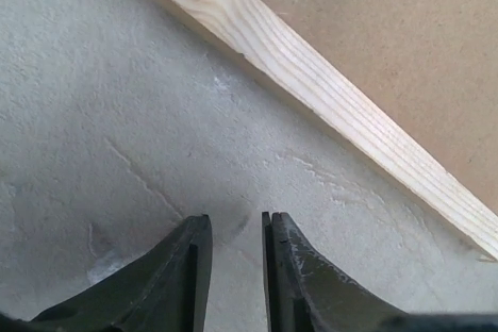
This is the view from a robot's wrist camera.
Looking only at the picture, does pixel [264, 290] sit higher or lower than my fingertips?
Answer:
lower
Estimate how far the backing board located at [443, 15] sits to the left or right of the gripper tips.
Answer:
7.1 cm right
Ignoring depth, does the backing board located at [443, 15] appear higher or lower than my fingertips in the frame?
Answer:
higher
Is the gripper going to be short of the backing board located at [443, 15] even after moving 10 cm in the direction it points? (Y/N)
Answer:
N
